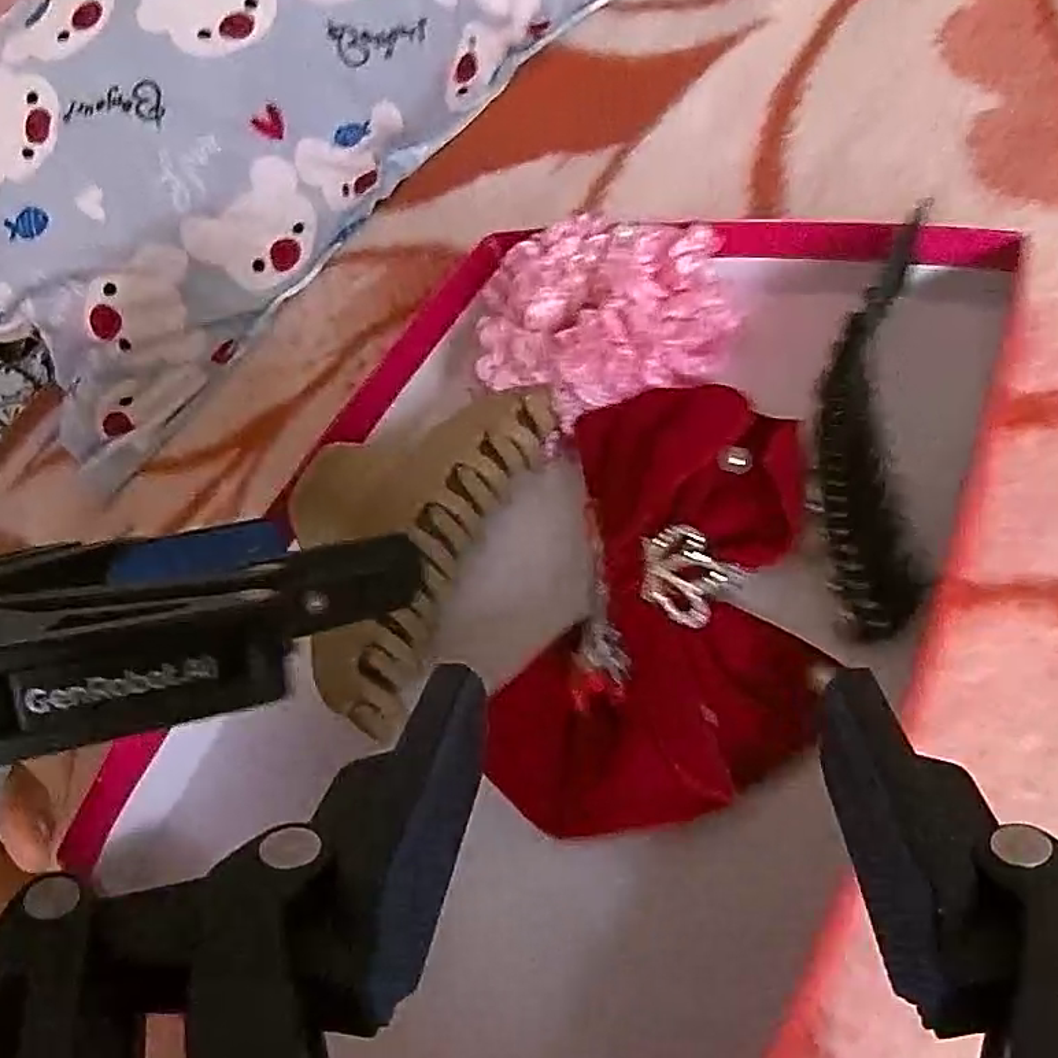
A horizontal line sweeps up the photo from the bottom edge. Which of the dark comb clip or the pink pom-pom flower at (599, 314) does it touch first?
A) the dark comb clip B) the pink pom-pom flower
A

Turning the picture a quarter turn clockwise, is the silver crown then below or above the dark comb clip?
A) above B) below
A

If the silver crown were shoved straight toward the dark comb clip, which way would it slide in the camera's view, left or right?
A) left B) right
B

